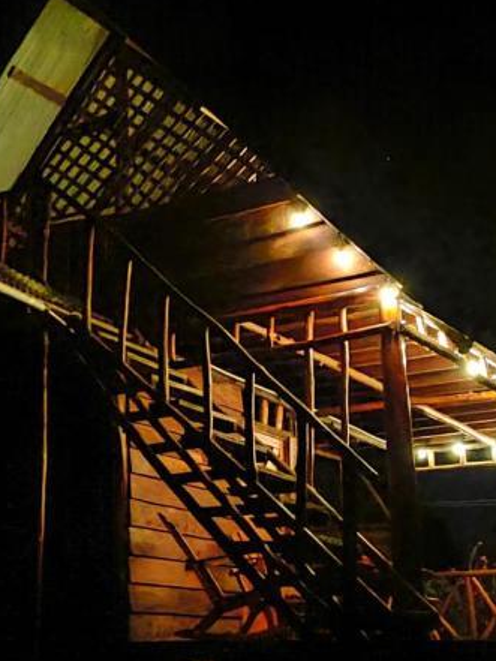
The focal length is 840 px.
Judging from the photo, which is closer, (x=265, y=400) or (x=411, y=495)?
(x=411, y=495)

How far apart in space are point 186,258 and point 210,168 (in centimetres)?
116

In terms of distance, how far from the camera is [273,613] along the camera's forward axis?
10.4 meters

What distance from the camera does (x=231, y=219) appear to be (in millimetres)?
9681

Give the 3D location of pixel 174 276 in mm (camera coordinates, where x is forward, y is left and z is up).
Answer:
(9831, 858, 631)

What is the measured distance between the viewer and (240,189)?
31.7 feet

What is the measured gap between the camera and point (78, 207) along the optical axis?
30.0 ft

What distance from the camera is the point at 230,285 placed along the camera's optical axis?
976 cm

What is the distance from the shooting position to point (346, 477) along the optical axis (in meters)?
7.65

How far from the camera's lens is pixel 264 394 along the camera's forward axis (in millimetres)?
12042

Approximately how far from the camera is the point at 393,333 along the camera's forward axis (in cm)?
896

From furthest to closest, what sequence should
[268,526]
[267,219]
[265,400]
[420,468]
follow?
[420,468], [265,400], [267,219], [268,526]

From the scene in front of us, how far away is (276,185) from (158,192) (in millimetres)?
1677

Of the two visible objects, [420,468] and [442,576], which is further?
[420,468]

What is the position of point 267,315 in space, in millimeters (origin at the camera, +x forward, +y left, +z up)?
(10216, -228, 179)

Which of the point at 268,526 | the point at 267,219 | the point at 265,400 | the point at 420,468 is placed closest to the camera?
the point at 268,526

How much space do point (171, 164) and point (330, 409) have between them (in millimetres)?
5287

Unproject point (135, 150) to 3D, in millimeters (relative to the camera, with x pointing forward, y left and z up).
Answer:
(10313, 1376, 2201)

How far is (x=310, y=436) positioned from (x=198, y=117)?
167 inches

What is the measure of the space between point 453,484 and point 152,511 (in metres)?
10.8

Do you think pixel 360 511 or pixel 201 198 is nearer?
pixel 201 198

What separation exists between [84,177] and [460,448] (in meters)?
8.55

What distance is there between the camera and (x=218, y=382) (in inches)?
437
